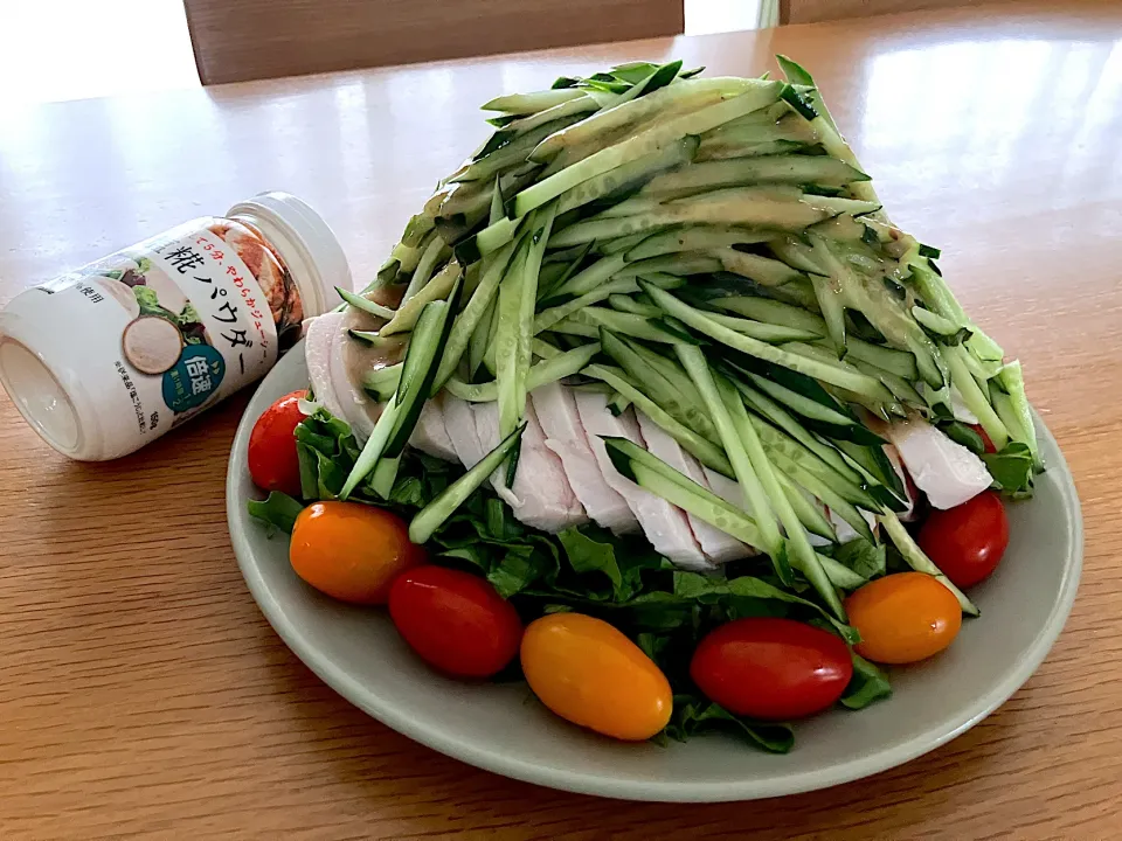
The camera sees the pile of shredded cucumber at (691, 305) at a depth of 42.6cm.
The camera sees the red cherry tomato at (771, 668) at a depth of 37.8cm.
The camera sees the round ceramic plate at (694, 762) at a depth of 36.7cm.
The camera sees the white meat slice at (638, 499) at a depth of 40.4cm.
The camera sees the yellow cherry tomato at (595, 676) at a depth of 37.1cm.
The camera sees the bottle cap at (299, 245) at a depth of 51.6cm.
